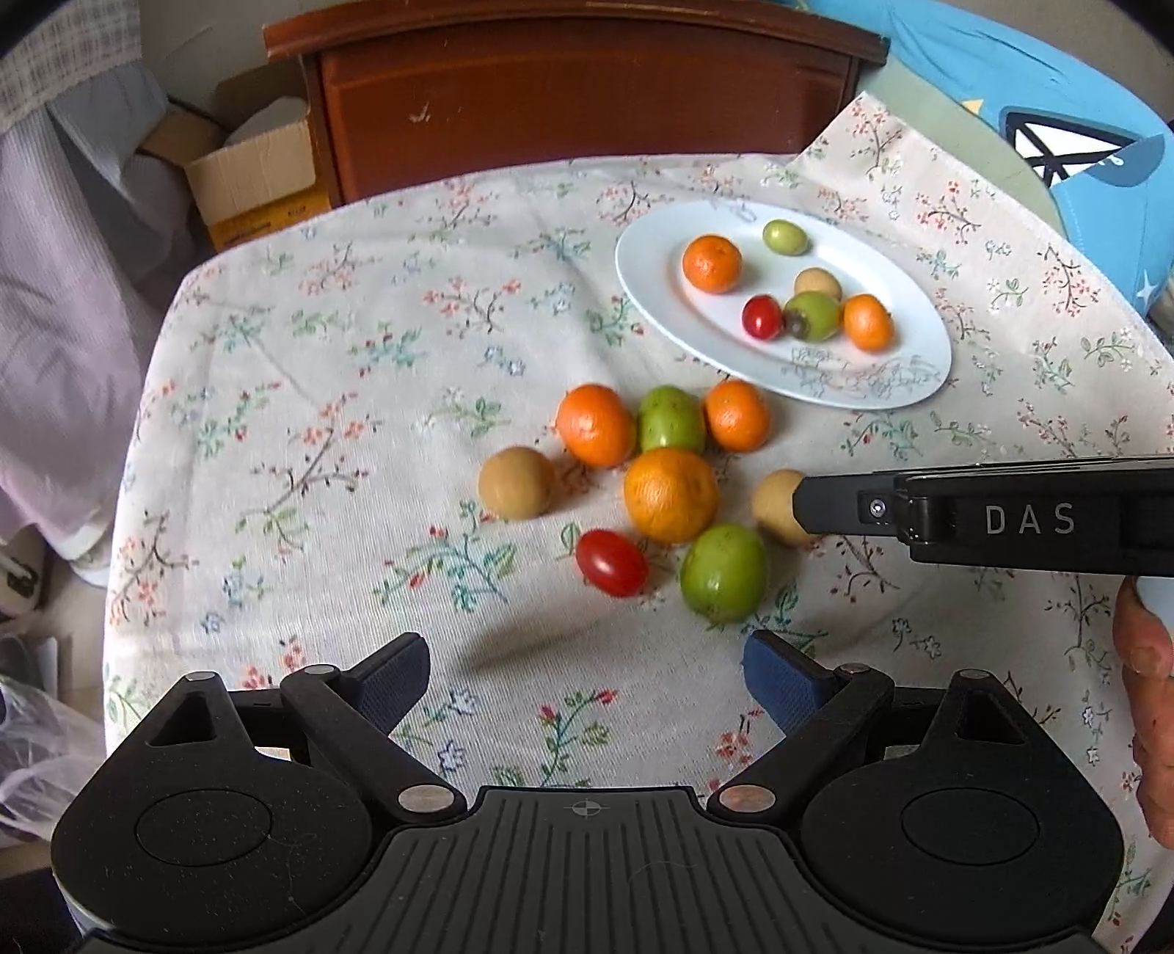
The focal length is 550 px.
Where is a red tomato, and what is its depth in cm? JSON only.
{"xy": [610, 561], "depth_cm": 17.6}
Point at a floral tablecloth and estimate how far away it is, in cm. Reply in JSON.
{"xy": [329, 410], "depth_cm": 22.8}
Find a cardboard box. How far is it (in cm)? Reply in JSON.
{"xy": [250, 175], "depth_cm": 35.3}
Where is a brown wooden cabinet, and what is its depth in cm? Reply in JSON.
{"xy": [572, 96], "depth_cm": 31.3}
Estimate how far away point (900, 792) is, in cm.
5.4
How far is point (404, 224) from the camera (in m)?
0.321
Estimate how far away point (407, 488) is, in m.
0.206
